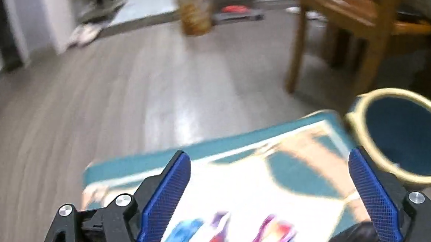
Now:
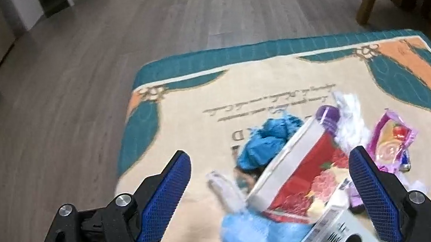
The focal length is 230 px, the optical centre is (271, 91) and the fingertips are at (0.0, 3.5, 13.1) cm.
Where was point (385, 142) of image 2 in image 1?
[269, 236]
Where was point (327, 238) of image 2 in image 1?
out of view
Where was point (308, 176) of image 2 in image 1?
out of view
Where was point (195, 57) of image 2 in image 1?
[128, 161]
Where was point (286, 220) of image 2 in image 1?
out of view
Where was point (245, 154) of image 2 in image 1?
out of view
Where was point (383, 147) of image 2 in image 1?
[267, 239]
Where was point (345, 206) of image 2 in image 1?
out of view
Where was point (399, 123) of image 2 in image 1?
[281, 222]
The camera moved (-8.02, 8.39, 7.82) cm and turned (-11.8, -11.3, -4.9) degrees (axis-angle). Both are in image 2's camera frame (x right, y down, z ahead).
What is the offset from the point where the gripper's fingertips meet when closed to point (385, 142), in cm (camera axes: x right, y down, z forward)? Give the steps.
Match in image 1: (269, 236)
Lens distortion: too large to triangulate
Depth ≈ 21.5 cm
Right of the camera ≈ 11.9 cm
Down from the camera ≈ 5.4 cm
Offset = (right, down, depth) - fingertips = (11.9, 5.4, 21.5) - (0.0, 3.5, 13.1) = (11.9, 1.9, 8.4) cm
Would closing now pinch that exact spot? no
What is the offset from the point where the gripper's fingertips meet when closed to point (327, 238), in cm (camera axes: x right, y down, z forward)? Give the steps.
Match in image 1: out of view, so can't triangulate
Depth ≈ 14.1 cm
Right of the camera ≈ 4.2 cm
Down from the camera ≈ 10.9 cm
Offset = (right, down, depth) - fingertips = (4.2, 10.9, 14.1) - (0.0, 3.5, 13.1) = (4.2, 7.4, 1.0) cm
Would closing now pinch that exact spot? no
